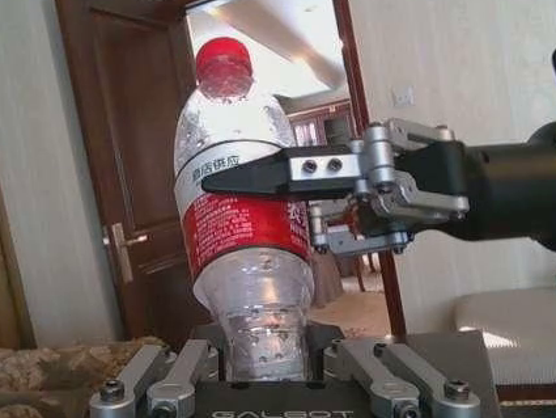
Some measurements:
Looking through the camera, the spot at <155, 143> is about 230.9 cm away.
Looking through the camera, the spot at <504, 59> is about 226.2 cm away.
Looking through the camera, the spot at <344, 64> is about 244.7 cm away.
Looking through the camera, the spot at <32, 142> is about 208.1 cm away.
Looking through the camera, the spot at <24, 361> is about 123.6 cm away.
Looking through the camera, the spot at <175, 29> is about 257.9 cm away.
